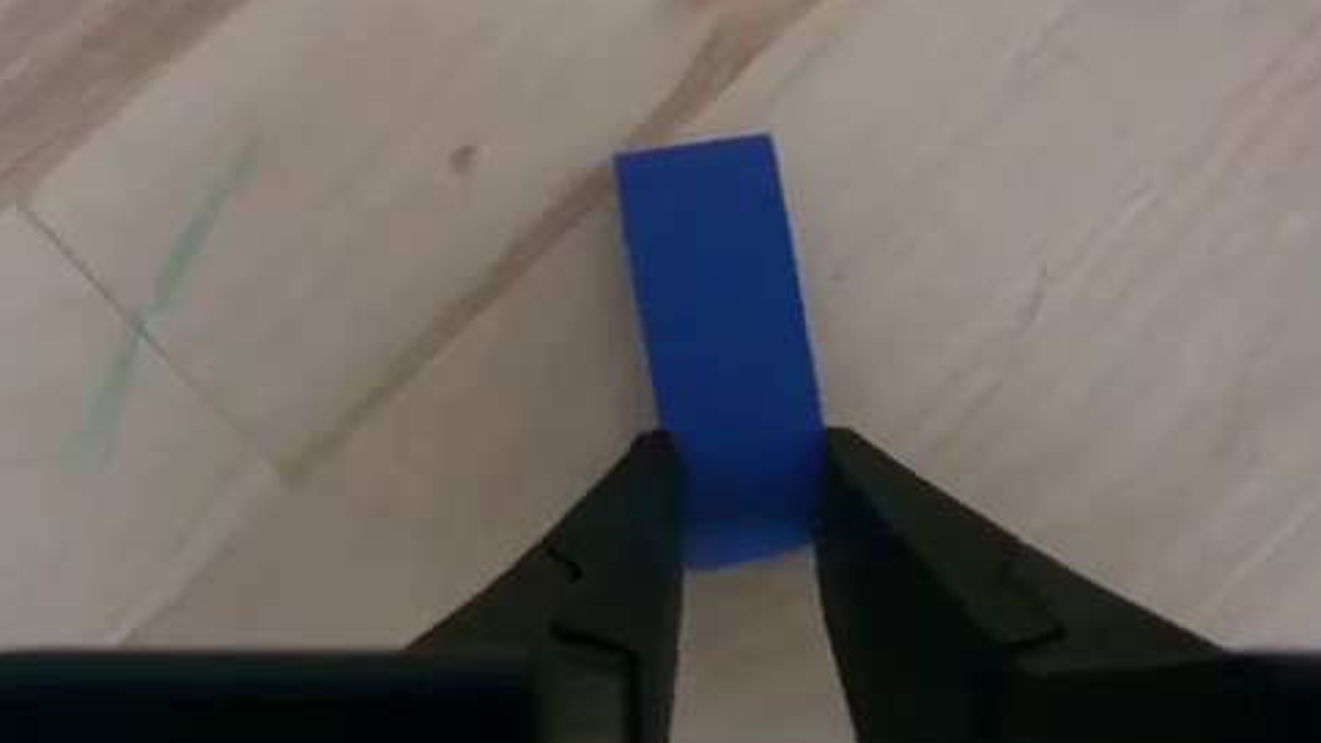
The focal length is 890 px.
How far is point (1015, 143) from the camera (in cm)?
9.8
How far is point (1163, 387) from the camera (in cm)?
10.0
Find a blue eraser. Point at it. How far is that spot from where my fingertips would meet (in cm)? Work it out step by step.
Where the fingertips would meet: at (741, 465), depth ≈ 10.9 cm
Blue eraser: at (719, 324), depth ≈ 9.3 cm
Ahead = object depth - fingertip depth = 9.3 - 10.9 = -1.6 cm
Right of the fingertips ≈ -0.4 cm
Down from the fingertips ≈ -1.7 cm
Straight-line distance = √(ahead² + right² + down²) = √((-1.6)² + (-0.4)² + (-1.7)²) = 2.4 cm
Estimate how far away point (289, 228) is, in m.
0.09
